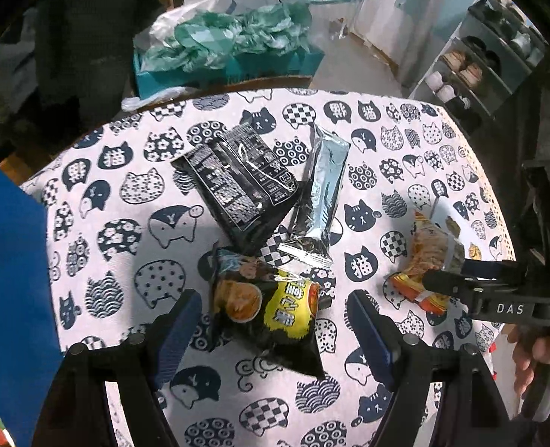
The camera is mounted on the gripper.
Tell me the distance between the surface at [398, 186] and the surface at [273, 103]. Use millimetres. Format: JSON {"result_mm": 177}
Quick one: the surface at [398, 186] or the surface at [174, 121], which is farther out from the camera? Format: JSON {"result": "surface at [398, 186]"}
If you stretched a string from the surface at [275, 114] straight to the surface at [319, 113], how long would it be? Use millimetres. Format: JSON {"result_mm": 55}
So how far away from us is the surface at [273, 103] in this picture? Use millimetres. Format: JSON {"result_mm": 232}
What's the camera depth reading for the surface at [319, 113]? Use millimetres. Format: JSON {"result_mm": 245}
